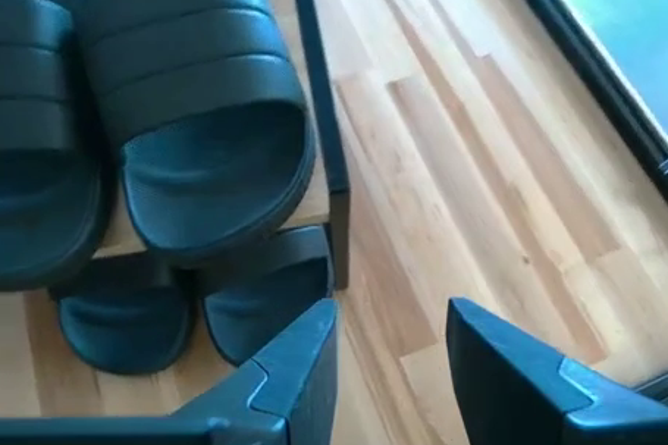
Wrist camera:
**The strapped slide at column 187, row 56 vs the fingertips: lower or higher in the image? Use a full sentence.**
In the image, the strapped slide at column 187, row 56 appears higher than the fingertips.

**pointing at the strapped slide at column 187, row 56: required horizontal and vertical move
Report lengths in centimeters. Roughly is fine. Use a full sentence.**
To aim the arm at the strapped slide at column 187, row 56, jog it 9 cm to the left and 6 cm up.

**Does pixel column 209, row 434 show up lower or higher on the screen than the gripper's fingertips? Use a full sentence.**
In the photo, pixel column 209, row 434 appears lower than the gripper's fingertips.

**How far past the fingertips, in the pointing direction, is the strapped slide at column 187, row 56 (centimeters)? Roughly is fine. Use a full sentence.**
The fingertips would draw level with the strapped slide at column 187, row 56 after a forward move of 13 cm.

